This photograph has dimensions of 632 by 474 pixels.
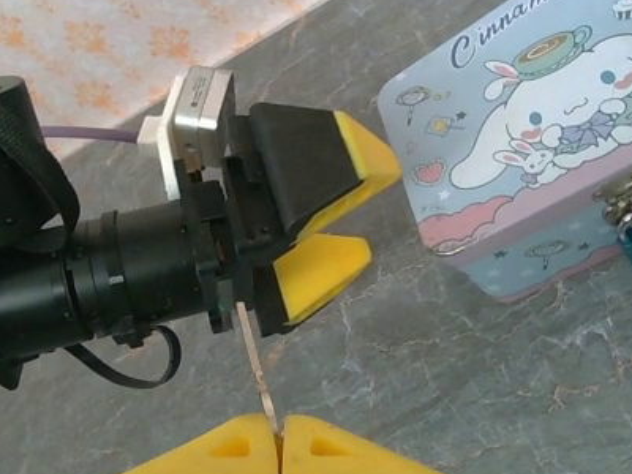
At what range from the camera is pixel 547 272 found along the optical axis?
0.327 m

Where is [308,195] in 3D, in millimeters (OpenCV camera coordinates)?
(-3, -17, 243)

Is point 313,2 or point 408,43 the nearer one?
point 408,43

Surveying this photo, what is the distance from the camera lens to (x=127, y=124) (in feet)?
2.469

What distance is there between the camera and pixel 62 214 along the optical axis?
25.2 centimetres

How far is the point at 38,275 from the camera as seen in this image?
0.247m

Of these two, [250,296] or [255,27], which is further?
[255,27]

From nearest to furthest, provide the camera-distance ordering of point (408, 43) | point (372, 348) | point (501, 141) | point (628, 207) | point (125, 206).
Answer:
1. point (628, 207)
2. point (501, 141)
3. point (372, 348)
4. point (408, 43)
5. point (125, 206)

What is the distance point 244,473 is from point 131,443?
17.97 inches

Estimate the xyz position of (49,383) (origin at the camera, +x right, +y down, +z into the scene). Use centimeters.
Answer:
(-26.2, 14.4, 59.7)

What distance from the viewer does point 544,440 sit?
12.11 inches

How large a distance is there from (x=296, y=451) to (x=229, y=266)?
0.585ft

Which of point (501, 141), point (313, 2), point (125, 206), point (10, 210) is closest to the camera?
point (10, 210)

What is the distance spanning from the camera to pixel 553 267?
0.325 meters

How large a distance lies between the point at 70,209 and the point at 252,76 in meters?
0.387

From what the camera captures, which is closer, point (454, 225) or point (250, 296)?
point (250, 296)

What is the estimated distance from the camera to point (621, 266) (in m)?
0.321

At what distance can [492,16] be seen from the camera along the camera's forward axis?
34.0 cm

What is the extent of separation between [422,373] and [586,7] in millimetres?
212

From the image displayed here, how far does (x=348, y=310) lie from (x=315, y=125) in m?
0.184

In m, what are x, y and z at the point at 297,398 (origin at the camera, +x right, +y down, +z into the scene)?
(-0.012, 0.105, 0.407)

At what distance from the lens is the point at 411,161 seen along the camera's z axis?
1.091 feet

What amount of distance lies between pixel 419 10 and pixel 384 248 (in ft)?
0.695
